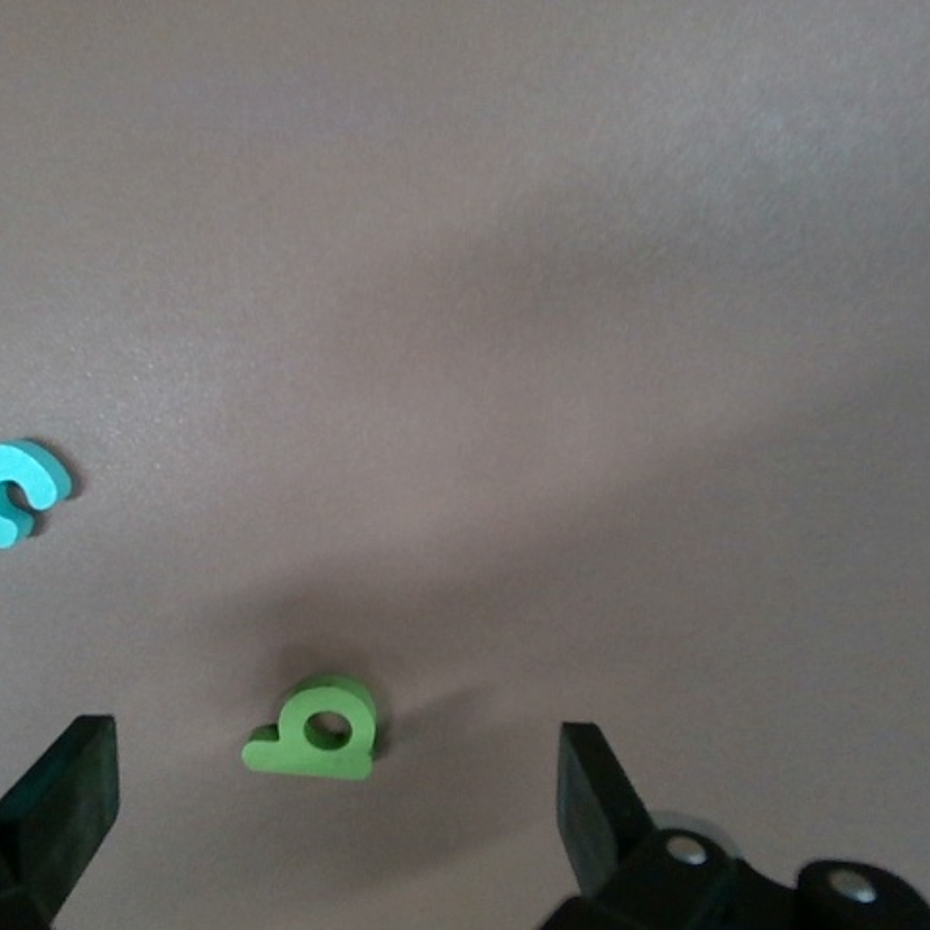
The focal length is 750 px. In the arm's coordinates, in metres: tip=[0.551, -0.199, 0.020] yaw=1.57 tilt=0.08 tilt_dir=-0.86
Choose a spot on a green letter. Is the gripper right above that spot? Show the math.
Green letter: at (318, 733)
Going straight down, the gripper lands at: (348, 718)
Gap right in the image: about -0.008 m
Gap up in the image: about -0.006 m
Image right, in the arm's axes = (cos(yaw), sin(yaw)) = (cos(1.57), sin(1.57)) = (0.001, 1.000)
Image up, in the arm's axes = (-sin(yaw), cos(yaw)) = (-1.000, 0.001)
Move = gap right * image right + gap up * image up = -0.008 * (0.001, 1.000) + (-0.006) * (-1.000, 0.001) = (0.006, -0.008) m
Goal = tip + move = (0.551, -0.199) + (0.006, -0.008) = (0.557, -0.207) m
Length of the move = sqrt(0.006^2 + (-0.008)^2) = 0.010 m
Lined up (within 0.02 m)? 0.010 < 0.02, so yes
